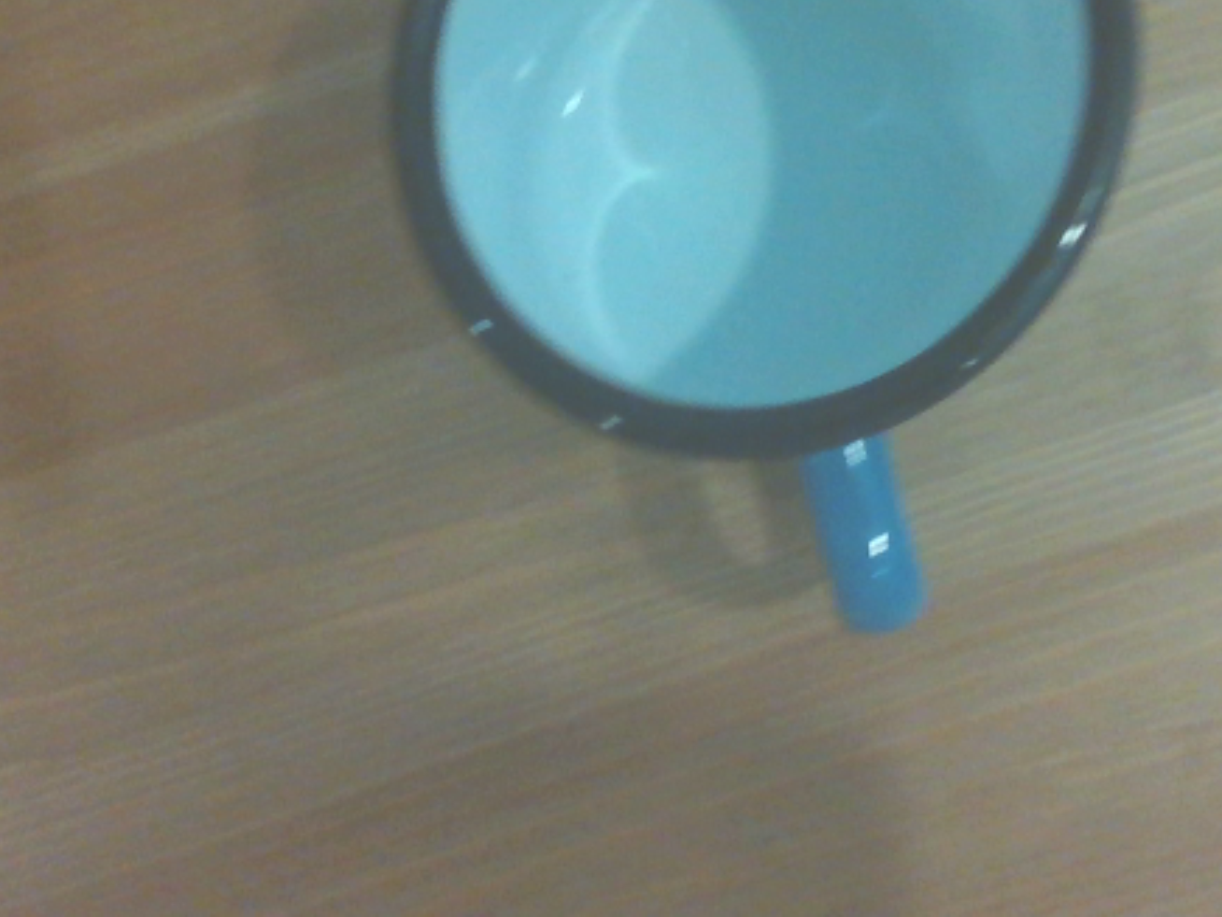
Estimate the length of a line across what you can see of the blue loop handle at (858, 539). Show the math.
True size ≈ 1.4 cm
Opposite edges: (822, 549), (909, 527)
Apparent size = √((909 − 822)² + (549 − 527)²) = 90 px
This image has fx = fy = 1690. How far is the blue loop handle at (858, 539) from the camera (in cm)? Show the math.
Distance = focal length × true size ÷ apparent size = 1690 × 1.4 ÷ 90 = 26.3 cm
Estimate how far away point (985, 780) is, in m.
0.278
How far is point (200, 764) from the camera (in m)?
0.288
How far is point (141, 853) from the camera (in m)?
0.287
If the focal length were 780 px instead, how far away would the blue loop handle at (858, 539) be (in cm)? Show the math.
Distance = focal length × true size ÷ apparent size = 780 × 1.4 ÷ 90 = 12.1 cm
